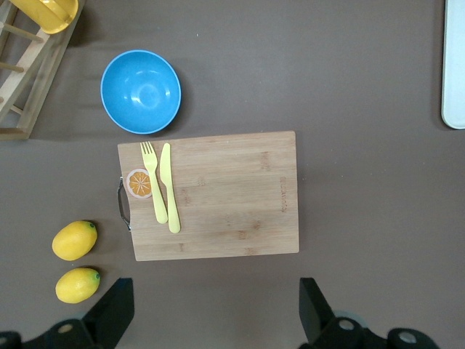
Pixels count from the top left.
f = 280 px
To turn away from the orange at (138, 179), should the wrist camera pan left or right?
right
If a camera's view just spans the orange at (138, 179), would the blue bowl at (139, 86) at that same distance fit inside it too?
no
